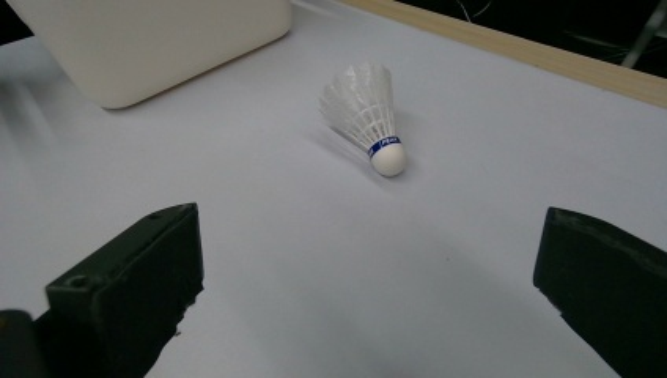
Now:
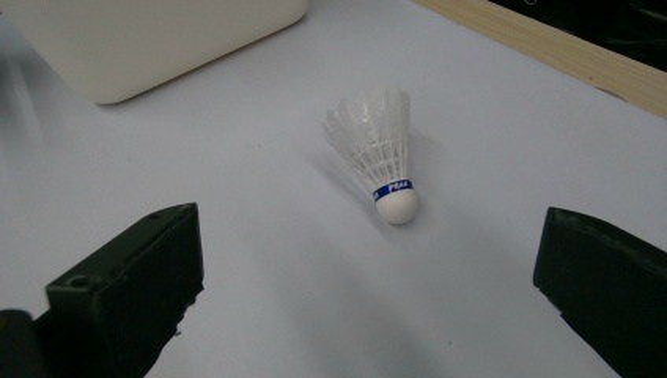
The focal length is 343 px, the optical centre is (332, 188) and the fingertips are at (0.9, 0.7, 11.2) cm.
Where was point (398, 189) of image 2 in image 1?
[389, 143]
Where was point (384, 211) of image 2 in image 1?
[378, 165]
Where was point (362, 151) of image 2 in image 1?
[356, 116]
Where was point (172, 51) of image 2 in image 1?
[176, 58]
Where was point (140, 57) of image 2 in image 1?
[149, 63]
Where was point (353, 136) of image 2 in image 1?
[347, 104]
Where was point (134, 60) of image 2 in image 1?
[143, 66]
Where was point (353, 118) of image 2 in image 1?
[346, 89]
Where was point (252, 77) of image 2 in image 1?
[249, 80]
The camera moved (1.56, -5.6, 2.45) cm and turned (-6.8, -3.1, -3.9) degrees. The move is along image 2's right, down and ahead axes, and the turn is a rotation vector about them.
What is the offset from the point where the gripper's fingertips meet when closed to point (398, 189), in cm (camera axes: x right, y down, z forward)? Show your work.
Match in image 1: (389, 143)
Lens distortion: small
Without the rotation = (389, 143) rotated by (6.8, 3.1, 3.9) degrees = (414, 105)
Disparity in y = 105 - 189 = -84 px
Pixels from centre = 105 - 188 = -83 px
Depth = (focal length · move down - pixels from centre · move ahead) / disparity = (343 · (-5.6) - (-83) · 2.45) / (-84) = (-1920.8 - (-203.35)) / (-84) = -1717.45 / (-84) = 20.4 cm
Right of the camera = (x - centre x) · depth / focal length = (398 - 332) · 20.4 / 343 = 3.9 cm
Down from the camera = (y - centre y) · depth / focal length = (189 - 188) · 20.4 / 343 = 0.1 cm
From the fingertips = (right, down, depth) - fingertips = (3.9, 0.1, 20.4) - (0.9, 0.7, 11.2) = (3.0, -0.6, 9.2) cm
Would the fingertips close on that exact spot? no
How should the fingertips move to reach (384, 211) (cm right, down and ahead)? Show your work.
Match in image 1: (378, 165)
Lens distortion: small
Without the rotation = (378, 165) rotated by (6.8, 3.1, 3.9) degrees = (401, 127)
Disparity in y = 127 - 211 = -84 px
Pixels from centre = 127 - 188 = -61 px
Depth = (focal length · move down - pixels from centre · move ahead) / disparity = (343 · (-5.6) - (-61) · 2.45) / (-84) = (-1920.8 - (-149.45)) / (-84) = -1771.35 / (-84) = 21.1 cm
Right of the camera = (x - centre x) · depth / focal length = (384 - 332) · 21.1 / 343 = 3.2 cm
Down from the camera = (y - centre y) · depth / focal length = (211 - 188) · 21.1 / 343 = 1.4 cm
From the fingertips = (right, down, depth) - fingertips = (3.2, 1.4, 21.1) - (0.9, 0.7, 11.2) = (2.3, 0.7, 9.9) cm
Would the fingertips close on that exact spot? no
